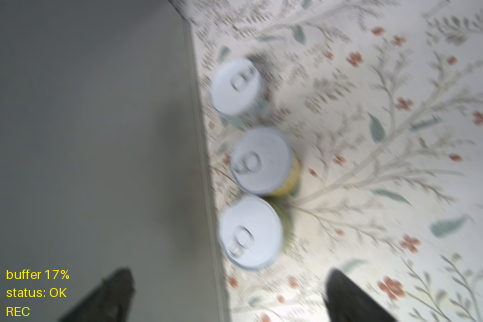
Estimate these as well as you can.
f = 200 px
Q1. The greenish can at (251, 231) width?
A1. about 7.5cm

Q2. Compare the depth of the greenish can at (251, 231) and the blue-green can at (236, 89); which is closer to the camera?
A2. the greenish can

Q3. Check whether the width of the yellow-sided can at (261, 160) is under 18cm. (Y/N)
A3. Y

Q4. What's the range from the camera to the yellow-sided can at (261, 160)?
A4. about 23.3cm

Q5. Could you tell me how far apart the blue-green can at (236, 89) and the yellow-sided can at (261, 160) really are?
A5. about 9.8cm

